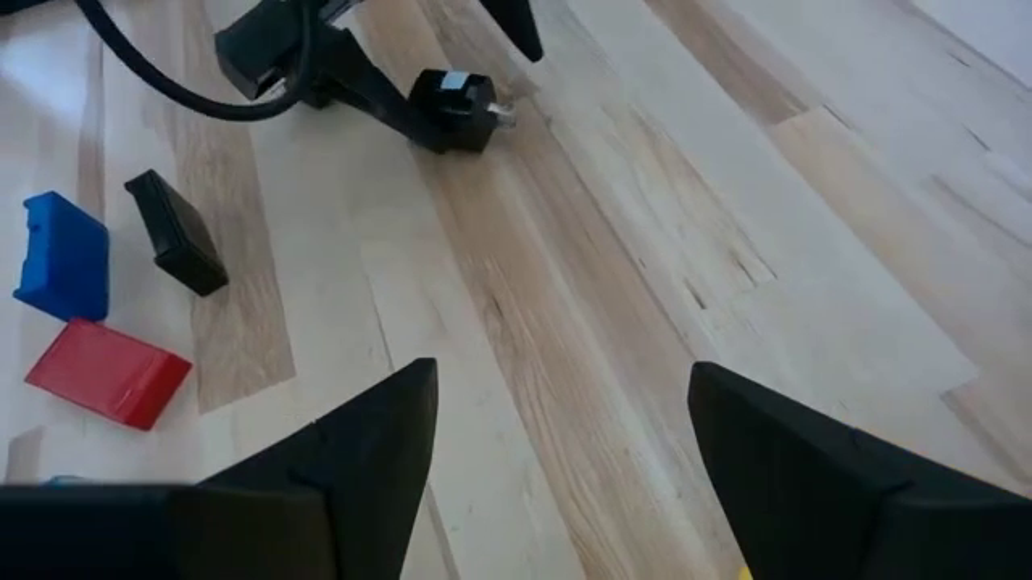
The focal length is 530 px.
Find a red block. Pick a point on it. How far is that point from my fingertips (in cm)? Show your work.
Where the fingertips would meet: pixel (567, 382), depth ≈ 10.9 cm
Red block: pixel (102, 369), depth ≈ 23.5 cm
Forward = object depth - fingertip depth = 23.5 - 10.9 = 12.6 cm
Right of the fingertips ≈ -19.7 cm
Down from the fingertips ≈ 1.6 cm
Straight-line distance = √(forward² + right² + down²) = √(12.6² + (-19.7)² + 1.6²) = 23.4 cm
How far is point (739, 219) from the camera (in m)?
0.253
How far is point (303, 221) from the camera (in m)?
0.283
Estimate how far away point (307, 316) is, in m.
0.255
